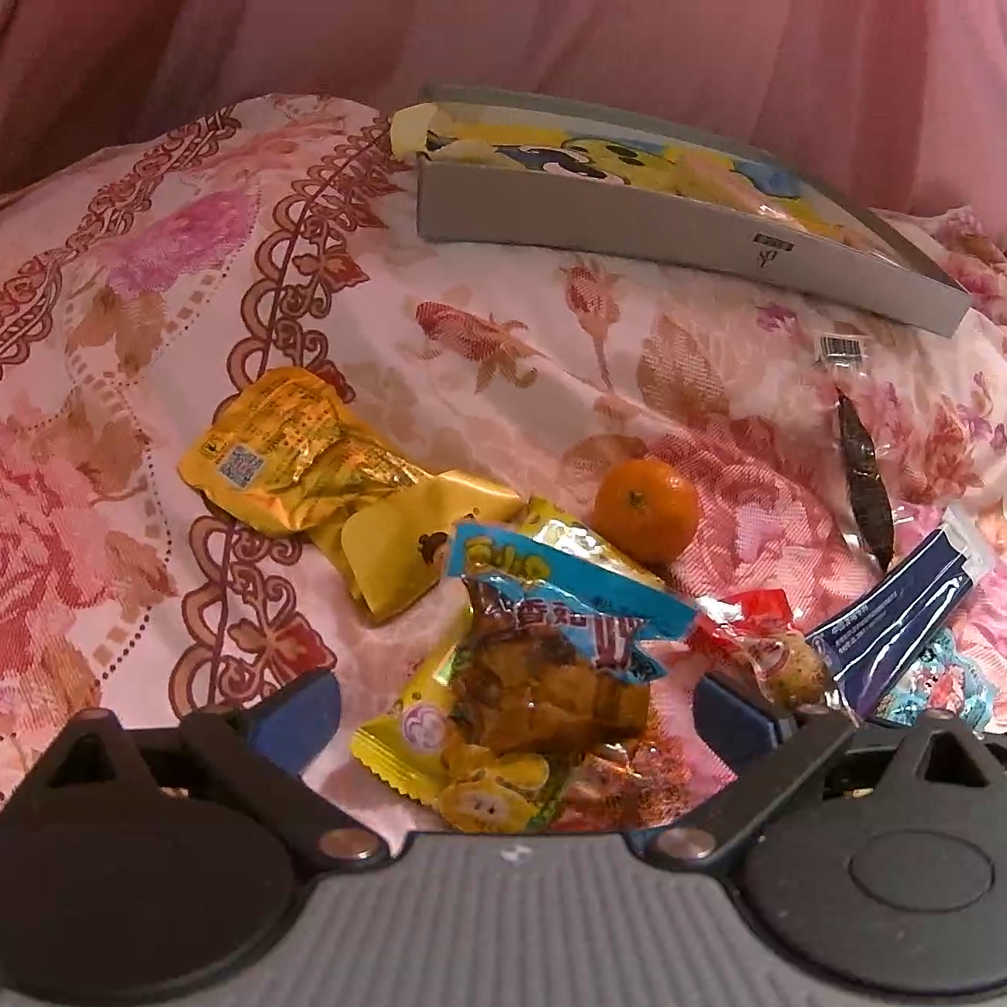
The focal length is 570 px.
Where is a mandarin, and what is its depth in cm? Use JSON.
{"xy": [645, 507], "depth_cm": 18.9}
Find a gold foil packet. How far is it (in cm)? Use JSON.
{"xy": [296, 456], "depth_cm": 17.9}
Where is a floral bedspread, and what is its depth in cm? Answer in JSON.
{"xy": [49, 388], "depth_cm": 17.2}
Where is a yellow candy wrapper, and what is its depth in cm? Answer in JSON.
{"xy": [437, 762], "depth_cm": 12.9}
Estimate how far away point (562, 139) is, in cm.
36.8
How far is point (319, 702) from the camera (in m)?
0.119
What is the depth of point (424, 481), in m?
0.177
